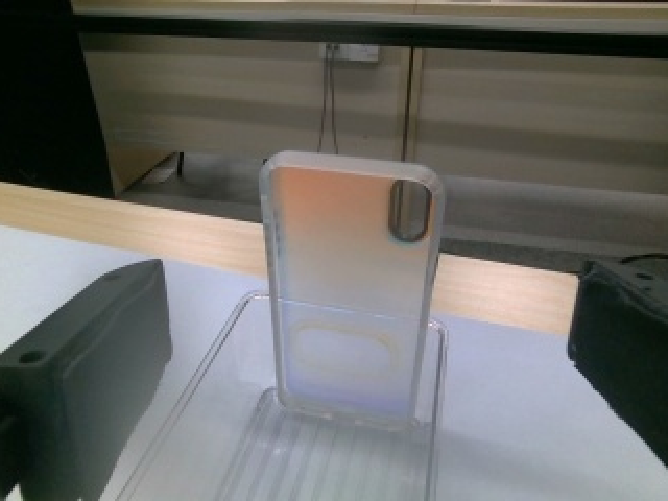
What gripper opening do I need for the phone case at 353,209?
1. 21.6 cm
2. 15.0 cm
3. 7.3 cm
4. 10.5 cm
3. 7.3 cm
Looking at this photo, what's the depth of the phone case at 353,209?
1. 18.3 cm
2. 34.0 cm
1. 18.3 cm
